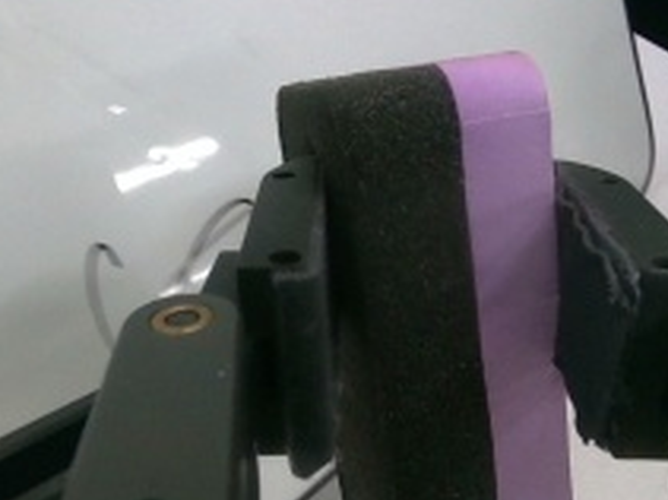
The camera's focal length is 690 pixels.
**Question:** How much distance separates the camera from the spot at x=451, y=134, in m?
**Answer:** The spot at x=451, y=134 lies at roughly 0.097m from the camera.

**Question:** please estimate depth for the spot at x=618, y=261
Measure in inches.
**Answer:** From the viewpoint of this photo, the spot at x=618, y=261 is 3.3in away.

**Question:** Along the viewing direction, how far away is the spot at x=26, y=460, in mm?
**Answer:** Along the camera's viewing axis, the spot at x=26, y=460 is 76mm out.

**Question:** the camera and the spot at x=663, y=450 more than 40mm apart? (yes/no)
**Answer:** yes

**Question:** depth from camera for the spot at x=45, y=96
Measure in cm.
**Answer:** The spot at x=45, y=96 has a depth from the camera of 16.8cm.

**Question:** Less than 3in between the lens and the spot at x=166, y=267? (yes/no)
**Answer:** no

